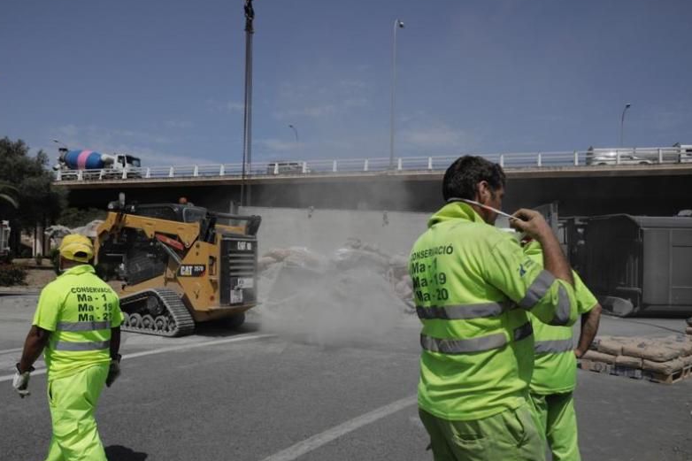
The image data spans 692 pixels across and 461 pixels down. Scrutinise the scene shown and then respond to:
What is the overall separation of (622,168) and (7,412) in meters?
27.5

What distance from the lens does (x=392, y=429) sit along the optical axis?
5.08 meters

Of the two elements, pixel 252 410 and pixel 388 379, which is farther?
pixel 388 379

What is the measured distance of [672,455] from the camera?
4658mm

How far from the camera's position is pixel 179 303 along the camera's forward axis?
33.7 feet

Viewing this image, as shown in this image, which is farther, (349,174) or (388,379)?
(349,174)

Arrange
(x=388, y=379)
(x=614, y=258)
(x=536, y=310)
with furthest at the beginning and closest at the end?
(x=614, y=258), (x=388, y=379), (x=536, y=310)

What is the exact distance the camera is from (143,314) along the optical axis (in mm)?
10685

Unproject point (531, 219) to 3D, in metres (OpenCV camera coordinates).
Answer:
(0.72, -0.04, 2.28)

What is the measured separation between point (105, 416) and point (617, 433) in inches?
184

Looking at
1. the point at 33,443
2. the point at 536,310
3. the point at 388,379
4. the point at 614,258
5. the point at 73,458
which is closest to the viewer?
the point at 536,310

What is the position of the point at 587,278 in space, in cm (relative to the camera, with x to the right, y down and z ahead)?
(686, 138, 1680)

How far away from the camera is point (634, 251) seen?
15.0m

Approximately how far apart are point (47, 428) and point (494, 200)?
4.44m

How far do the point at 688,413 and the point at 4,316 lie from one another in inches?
538

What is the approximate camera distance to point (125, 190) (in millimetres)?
35890

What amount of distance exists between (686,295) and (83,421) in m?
15.1

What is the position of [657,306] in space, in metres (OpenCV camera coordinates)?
(7.73, 1.91, 14.73)

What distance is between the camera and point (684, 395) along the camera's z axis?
674 centimetres

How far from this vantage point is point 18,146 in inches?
1346

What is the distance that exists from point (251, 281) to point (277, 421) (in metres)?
5.84

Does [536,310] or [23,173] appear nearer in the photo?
[536,310]

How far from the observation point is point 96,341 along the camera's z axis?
3.53 m
